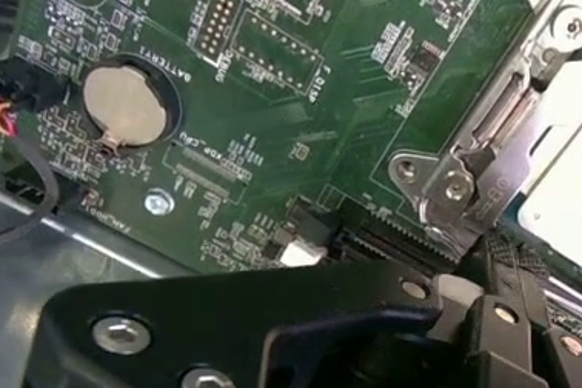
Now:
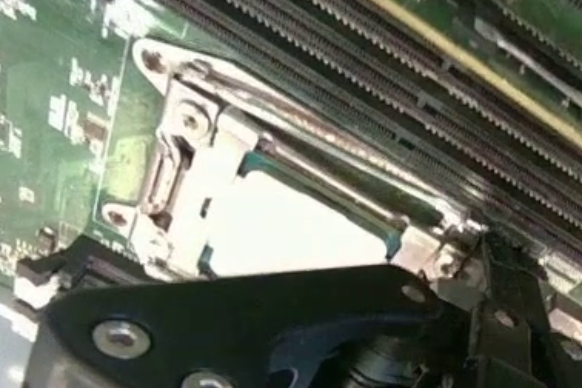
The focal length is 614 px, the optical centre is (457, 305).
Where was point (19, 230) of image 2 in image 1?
[266, 200]
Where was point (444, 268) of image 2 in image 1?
out of view
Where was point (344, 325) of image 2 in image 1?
on the gripper
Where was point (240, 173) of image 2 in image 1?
out of view
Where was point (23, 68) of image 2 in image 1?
out of view
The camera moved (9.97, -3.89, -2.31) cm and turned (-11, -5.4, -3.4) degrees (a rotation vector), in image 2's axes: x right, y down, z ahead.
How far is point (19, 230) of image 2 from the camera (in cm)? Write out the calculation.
Match in image 1: (266, 200)
Lens distortion: too large to triangulate
Depth ≈ 18.3 cm
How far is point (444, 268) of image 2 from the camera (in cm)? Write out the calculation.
Match in image 1: out of view, so can't triangulate
Depth ≈ 15.6 cm
